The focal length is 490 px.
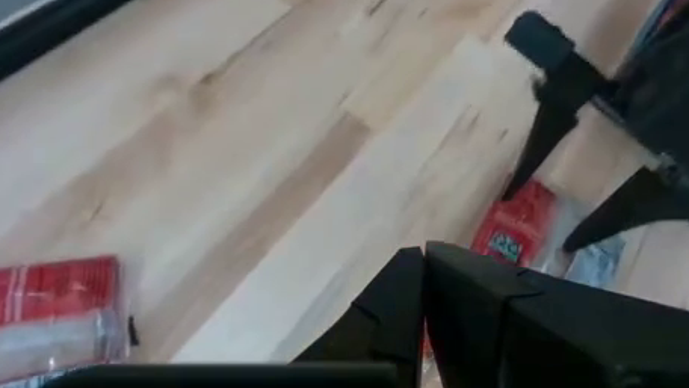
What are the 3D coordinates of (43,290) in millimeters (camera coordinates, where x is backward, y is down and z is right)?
(-276, 53, -164)

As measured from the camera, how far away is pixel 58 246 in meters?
0.302

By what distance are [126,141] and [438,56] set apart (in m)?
0.260

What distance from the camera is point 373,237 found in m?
0.334

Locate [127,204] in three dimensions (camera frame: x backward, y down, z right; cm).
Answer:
(-31.9, 0.7, -13.7)

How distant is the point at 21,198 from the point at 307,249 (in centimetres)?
17.7

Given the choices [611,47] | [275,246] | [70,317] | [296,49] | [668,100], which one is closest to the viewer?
[668,100]

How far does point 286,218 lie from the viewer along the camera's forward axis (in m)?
0.331

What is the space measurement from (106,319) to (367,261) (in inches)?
6.13

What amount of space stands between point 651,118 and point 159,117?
12.06 inches

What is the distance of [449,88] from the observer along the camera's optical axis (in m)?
0.408

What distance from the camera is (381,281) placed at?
0.273 feet

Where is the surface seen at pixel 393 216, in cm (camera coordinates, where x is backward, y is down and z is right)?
(-34.4, 1.6, 3.5)

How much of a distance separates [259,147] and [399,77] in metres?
0.135

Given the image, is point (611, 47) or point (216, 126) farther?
point (611, 47)

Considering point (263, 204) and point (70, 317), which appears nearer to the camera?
point (70, 317)

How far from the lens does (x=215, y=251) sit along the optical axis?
0.314 metres

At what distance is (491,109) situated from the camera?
40.5cm

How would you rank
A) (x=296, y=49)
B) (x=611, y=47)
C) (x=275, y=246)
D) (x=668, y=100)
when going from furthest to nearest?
(x=611, y=47)
(x=296, y=49)
(x=275, y=246)
(x=668, y=100)

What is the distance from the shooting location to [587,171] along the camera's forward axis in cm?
39.0

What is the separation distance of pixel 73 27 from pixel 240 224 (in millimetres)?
197

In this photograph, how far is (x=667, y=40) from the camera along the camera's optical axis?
23.3cm
